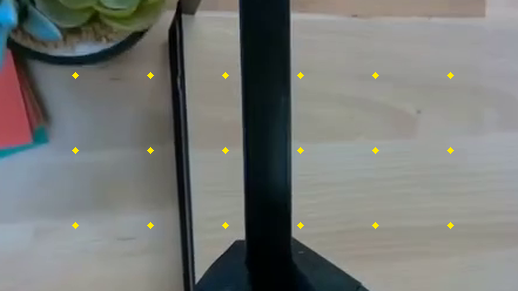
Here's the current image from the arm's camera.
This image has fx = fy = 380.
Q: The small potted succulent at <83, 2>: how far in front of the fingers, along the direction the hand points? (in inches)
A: It's 3.3 in.
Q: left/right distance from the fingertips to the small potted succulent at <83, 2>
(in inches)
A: Roughly 2.8 in to the left for the small potted succulent at <83, 2>.
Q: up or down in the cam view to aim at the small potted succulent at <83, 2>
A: Move the hand up.
